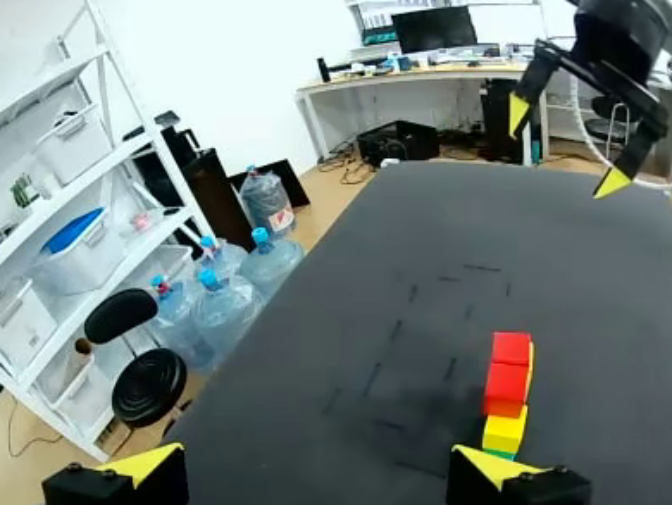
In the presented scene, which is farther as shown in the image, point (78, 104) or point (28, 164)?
point (78, 104)

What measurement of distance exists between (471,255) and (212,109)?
2.15m

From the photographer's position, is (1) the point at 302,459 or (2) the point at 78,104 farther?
(2) the point at 78,104

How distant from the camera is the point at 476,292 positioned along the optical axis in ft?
1.53

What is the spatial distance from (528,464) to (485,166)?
0.65 m

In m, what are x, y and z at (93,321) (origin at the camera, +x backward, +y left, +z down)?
(-1.018, 0.821, 0.201)

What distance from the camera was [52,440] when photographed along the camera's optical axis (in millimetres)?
1318

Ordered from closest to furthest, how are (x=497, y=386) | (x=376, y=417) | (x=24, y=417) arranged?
(x=497, y=386)
(x=376, y=417)
(x=24, y=417)

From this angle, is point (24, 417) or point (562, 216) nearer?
point (562, 216)

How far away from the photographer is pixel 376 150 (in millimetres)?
2709

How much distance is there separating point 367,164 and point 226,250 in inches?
66.21

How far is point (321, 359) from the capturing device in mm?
442

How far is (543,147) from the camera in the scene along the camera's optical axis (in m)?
2.31

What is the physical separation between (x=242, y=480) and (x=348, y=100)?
340.8cm

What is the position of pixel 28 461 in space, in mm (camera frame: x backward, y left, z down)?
(-1214, 1729, 1067)

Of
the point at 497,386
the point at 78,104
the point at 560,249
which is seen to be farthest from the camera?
the point at 78,104

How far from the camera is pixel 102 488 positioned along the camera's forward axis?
2.14 inches

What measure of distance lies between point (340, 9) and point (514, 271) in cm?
342.2

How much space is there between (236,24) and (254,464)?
8.864 ft

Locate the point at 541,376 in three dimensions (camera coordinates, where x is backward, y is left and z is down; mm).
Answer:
(-336, -229, 125)

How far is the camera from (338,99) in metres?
3.18

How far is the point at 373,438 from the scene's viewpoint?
335 mm

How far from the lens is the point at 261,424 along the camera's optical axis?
381 millimetres
